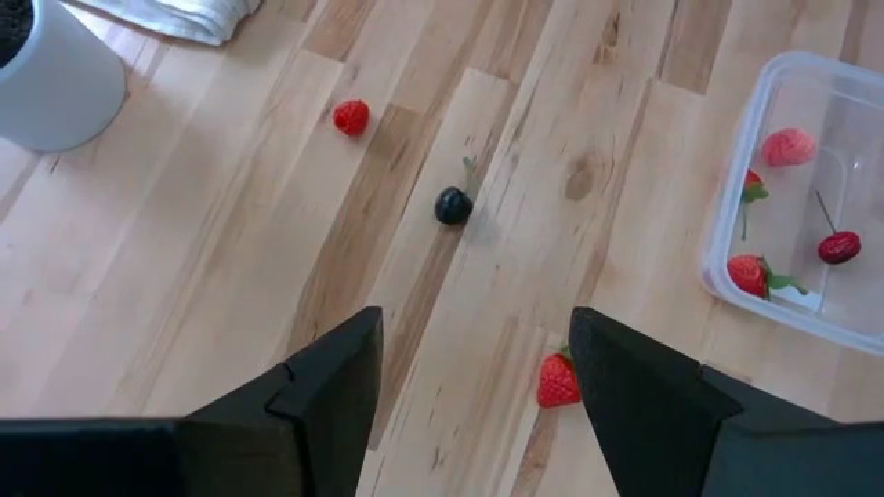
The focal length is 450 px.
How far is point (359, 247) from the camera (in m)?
0.314
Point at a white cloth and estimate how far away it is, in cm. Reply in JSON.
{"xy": [200, 21], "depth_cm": 32.7}
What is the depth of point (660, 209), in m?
0.319
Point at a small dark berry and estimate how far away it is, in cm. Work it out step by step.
Position in the image: (452, 202)
Endpoints: (445, 224), (461, 190)
Span in pixels = √((461 - 445)² + (224 - 190)²) = 38 px
Actual span ≈ 2.5 cm
Distance = focal length × actual span / span in pixels = 450 × 2.5 / 38 = 29.6 cm
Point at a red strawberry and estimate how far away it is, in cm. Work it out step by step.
Position in the image: (557, 387)
Endpoints: (548, 357), (560, 405)
Span in pixels = √((560 - 548)² + (405 - 357)²) = 49 px
Actual span ≈ 3.0 cm
Distance = focal length × actual span / span in pixels = 450 × 3.0 / 49 = 27.6 cm
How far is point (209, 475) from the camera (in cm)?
3.9
